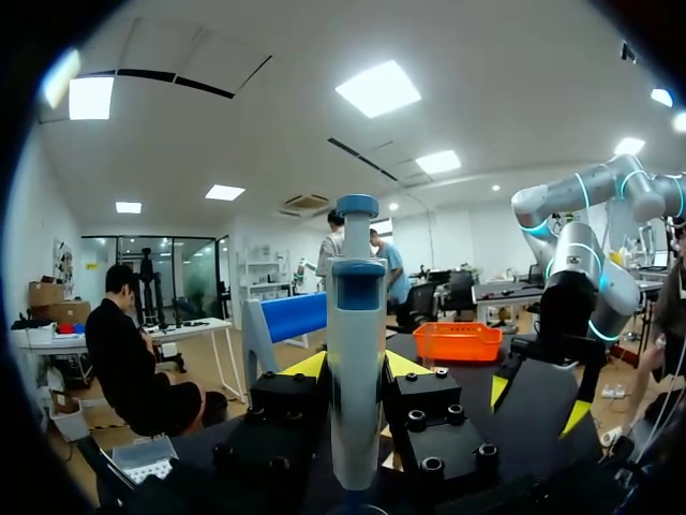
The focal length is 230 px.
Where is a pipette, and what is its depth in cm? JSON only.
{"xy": [356, 355], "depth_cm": 7.1}
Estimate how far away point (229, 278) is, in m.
4.698
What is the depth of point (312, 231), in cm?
623.6
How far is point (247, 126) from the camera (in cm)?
182.9
